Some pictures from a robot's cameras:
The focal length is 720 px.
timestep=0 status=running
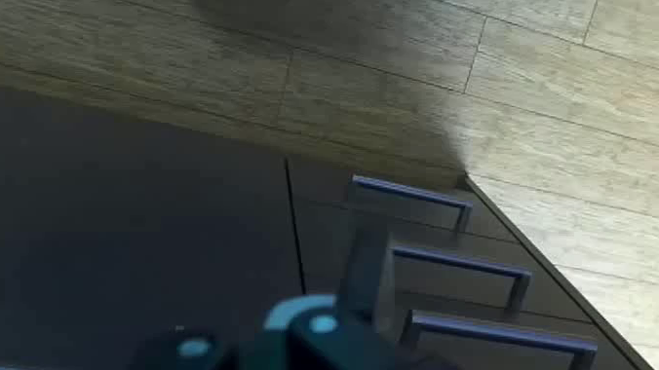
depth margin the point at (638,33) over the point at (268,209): 42.0 cm
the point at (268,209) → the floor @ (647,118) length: 84.1 cm
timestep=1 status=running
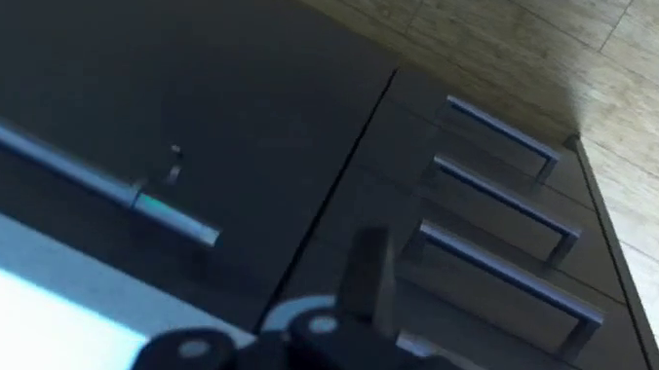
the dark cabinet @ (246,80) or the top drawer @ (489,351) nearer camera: the top drawer
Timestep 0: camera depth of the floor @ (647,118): 130.5 cm
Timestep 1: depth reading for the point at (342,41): 104.0 cm
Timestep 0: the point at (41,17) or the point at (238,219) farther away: the point at (41,17)
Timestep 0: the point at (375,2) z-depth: 119.4 cm
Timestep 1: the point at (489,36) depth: 118.8 cm
